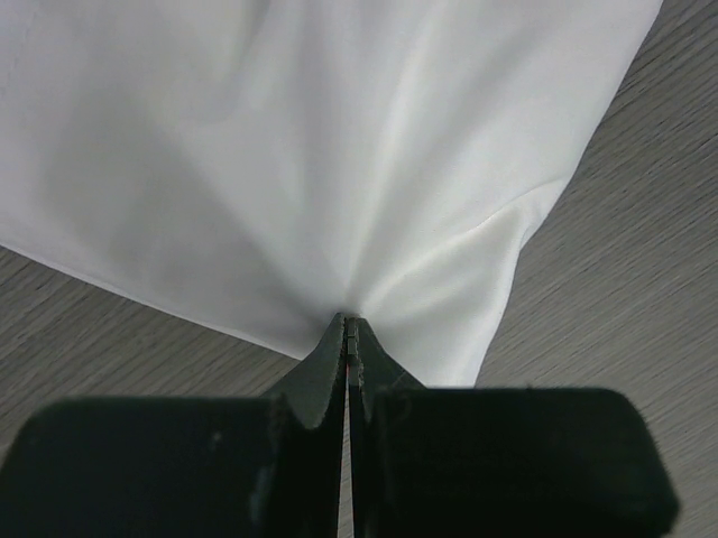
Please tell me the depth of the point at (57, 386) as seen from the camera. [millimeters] Close to 149 millimeters.
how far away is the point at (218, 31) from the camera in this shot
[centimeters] It's about 11.2 centimeters away.
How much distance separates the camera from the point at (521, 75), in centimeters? The depth is 12.3 centimeters.
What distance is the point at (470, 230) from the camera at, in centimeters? 13.7 centimeters, roughly.
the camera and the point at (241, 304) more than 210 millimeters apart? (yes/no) No
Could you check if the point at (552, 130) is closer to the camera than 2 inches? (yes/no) No
